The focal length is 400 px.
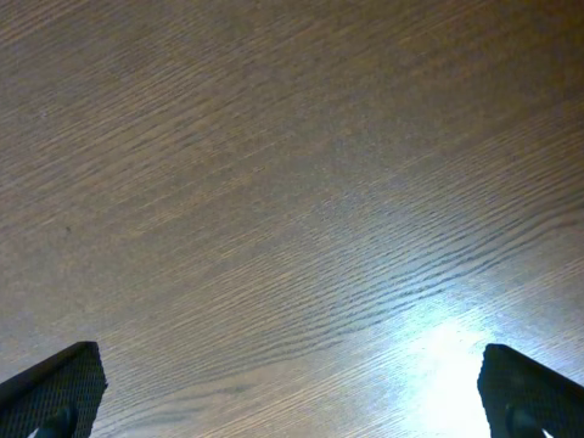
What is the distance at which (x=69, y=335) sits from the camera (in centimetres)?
27.1

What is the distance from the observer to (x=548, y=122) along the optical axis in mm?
270

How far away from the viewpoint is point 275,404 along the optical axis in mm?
291

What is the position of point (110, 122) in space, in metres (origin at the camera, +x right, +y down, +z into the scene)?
(-0.116, -0.062, 0.249)

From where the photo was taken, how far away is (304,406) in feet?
0.96

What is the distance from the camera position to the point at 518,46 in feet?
0.85

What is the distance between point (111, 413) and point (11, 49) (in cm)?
25.3

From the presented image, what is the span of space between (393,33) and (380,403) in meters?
0.26

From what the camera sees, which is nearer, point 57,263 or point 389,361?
point 57,263

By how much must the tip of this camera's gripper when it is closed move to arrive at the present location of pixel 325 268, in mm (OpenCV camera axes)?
(25, 0, 181)

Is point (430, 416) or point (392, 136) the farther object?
point (430, 416)

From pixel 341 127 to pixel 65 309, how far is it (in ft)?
0.74

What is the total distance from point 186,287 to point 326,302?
9.8cm

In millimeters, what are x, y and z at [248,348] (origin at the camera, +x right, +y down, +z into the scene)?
(-31, 93, 282)

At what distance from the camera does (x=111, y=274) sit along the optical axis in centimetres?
26.6

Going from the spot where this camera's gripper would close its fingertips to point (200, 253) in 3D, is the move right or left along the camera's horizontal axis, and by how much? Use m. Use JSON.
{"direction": "left", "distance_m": 0.061}

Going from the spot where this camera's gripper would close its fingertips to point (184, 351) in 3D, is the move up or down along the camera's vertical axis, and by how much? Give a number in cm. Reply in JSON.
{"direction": "down", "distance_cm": 5.9}

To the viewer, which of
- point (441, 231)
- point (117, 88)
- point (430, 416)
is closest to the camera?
point (117, 88)

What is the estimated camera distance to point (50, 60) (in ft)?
0.79

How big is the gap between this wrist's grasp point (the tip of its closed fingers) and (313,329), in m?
0.19

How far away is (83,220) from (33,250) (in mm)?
39

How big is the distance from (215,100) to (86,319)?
174 millimetres

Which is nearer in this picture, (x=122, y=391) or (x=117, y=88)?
(x=117, y=88)

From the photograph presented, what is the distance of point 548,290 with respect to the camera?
0.955 feet

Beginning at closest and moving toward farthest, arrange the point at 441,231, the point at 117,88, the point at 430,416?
1. the point at 117,88
2. the point at 441,231
3. the point at 430,416

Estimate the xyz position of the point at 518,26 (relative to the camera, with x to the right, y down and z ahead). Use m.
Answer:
(0.149, -0.126, 0.257)

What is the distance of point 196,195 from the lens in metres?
0.26
